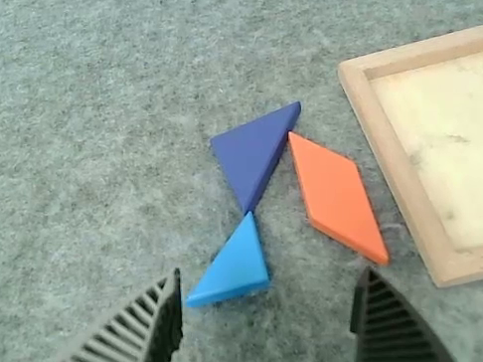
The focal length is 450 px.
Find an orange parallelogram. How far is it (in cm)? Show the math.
Location: (339, 196)
Edge pixels: (306, 209), (365, 188)
Apparent span = sqrt((365 - 306)**2 + (209 - 188)**2) = 63 px
Real span ~ 2.7 cm
Depth = focal length * real span / apparent span = 450 * 2.7 / 63 = 19.3 cm
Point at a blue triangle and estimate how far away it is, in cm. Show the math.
Location: (237, 269)
Edge pixels: (216, 256), (260, 289)
Apparent span = sqrt((260 - 216)**2 + (289 - 256)**2) = 55 px
Real span ~ 2.3 cm
Depth = focal length * real span / apparent span = 450 * 2.3 / 55 = 18.8 cm
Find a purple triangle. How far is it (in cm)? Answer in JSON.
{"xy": [255, 149], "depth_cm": 21.1}
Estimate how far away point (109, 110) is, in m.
0.249
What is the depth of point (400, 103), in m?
0.215
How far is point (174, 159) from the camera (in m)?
0.224
